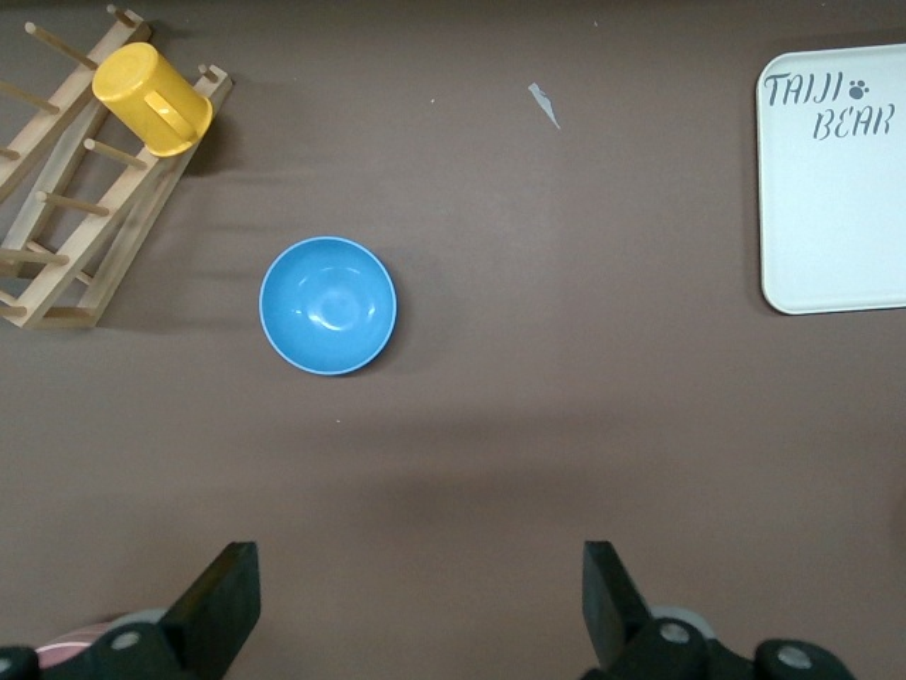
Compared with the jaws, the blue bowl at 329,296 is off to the left.
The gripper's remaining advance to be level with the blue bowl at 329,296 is 41.3 cm.
